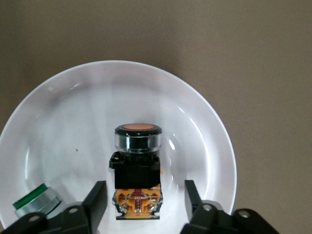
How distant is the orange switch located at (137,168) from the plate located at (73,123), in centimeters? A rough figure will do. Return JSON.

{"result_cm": 7}

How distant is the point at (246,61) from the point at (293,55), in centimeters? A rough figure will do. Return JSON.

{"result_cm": 4}

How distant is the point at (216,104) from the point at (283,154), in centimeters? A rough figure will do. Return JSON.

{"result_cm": 8}

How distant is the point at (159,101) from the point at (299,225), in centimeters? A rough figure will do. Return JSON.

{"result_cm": 17}

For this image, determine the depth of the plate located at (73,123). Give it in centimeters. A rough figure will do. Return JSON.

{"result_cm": 16}

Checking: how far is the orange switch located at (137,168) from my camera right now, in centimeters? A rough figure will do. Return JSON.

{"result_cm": 13}

